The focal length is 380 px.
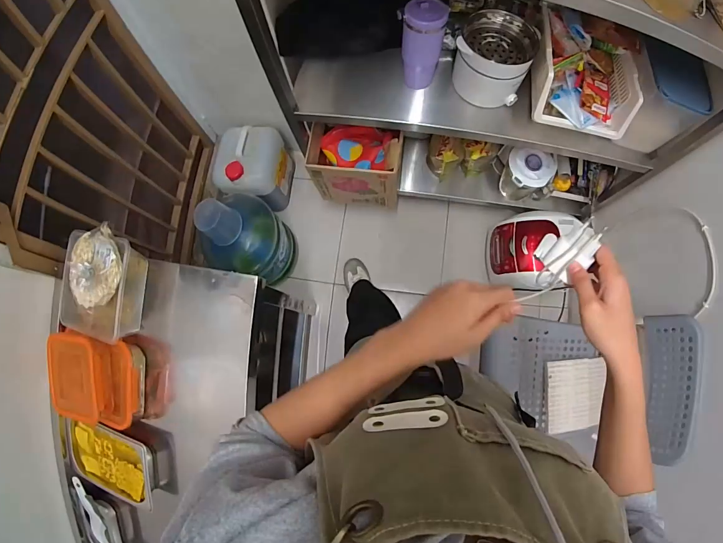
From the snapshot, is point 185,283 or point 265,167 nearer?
point 185,283

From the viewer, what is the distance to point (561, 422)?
881 millimetres

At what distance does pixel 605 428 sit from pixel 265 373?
2.849 feet

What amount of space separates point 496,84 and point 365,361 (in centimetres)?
68.4

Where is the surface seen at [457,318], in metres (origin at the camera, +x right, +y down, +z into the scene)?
(0.091, 0.046, 0.359)

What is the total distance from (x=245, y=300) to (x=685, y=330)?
37.13 inches

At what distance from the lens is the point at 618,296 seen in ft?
0.982

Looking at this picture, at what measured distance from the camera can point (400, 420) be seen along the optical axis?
0.274 metres

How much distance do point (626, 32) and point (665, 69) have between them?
0.126 metres

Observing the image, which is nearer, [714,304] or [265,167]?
[714,304]

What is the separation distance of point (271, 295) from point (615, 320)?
0.922 metres

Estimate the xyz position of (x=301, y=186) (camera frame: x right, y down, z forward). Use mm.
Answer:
(-258, -348, 1562)

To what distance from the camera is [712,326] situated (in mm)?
544

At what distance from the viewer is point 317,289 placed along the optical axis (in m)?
1.448

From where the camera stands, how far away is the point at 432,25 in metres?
0.623

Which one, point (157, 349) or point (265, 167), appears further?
point (265, 167)

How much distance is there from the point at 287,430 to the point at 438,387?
20.0 centimetres

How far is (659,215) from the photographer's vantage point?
740 mm

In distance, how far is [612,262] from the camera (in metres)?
0.312

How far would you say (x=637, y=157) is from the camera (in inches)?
30.01

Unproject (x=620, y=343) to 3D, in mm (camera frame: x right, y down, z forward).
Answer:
(238, 74, 294)
